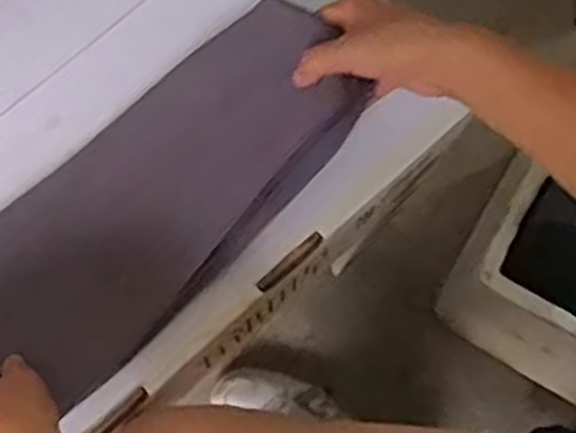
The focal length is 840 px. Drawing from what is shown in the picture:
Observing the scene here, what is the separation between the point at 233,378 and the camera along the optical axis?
914 millimetres

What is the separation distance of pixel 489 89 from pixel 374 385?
21.76 inches

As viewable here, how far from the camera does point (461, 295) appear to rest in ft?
2.824

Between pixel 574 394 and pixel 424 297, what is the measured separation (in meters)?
0.195

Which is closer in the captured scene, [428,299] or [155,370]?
[155,370]

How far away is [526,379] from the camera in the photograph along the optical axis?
986mm

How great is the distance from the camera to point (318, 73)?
1.896 ft

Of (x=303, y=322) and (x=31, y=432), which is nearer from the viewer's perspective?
(x=31, y=432)

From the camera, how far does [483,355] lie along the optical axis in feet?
3.263

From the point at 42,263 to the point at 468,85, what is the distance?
328mm

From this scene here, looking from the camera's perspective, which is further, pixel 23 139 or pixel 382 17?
pixel 23 139

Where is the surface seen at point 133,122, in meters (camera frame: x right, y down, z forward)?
(-0.115, -0.070, 0.620)

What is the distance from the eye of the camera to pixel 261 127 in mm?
628

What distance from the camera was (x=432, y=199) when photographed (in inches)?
38.33

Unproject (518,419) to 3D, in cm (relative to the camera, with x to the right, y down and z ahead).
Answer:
(26.8, 23.7, 99.6)

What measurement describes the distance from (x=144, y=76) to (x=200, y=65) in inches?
3.12

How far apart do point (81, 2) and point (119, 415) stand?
339 mm

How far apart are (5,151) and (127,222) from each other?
112 millimetres

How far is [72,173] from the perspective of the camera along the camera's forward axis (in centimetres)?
61.7

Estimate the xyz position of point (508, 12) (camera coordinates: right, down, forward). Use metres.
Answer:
(0.300, -0.278, 1.163)

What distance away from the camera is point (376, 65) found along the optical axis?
565 mm

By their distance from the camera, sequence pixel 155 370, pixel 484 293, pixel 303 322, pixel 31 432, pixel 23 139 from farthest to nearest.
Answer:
pixel 303 322, pixel 484 293, pixel 23 139, pixel 155 370, pixel 31 432

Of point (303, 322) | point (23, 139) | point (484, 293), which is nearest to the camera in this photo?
point (23, 139)
